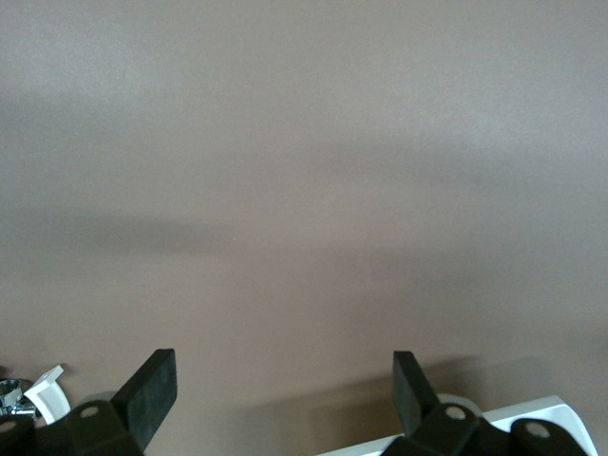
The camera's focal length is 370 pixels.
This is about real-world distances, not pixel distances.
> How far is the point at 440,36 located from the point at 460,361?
The distance is about 12.8 inches.
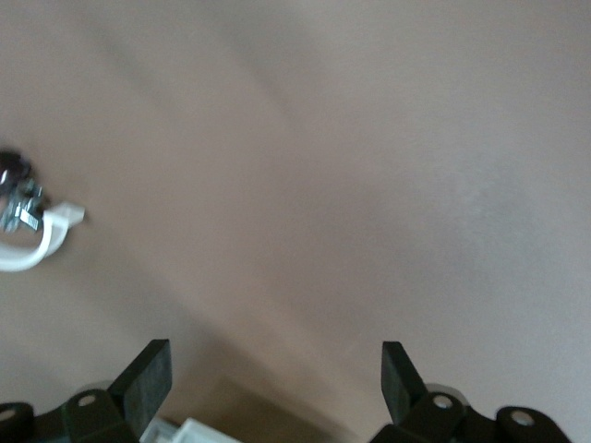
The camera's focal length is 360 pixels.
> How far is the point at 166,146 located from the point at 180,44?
The distance is about 3.3 inches.
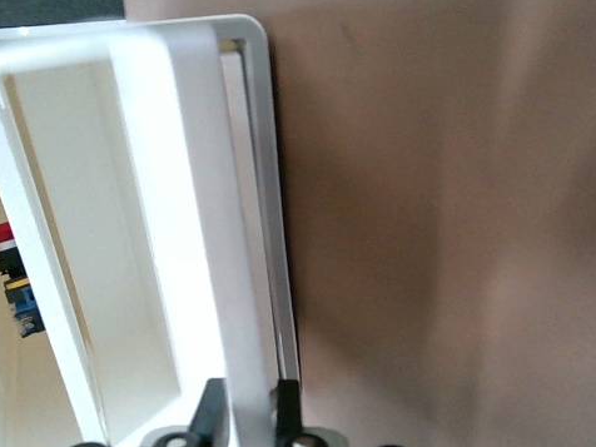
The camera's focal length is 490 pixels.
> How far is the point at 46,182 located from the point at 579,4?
The distance is about 10.2 inches.
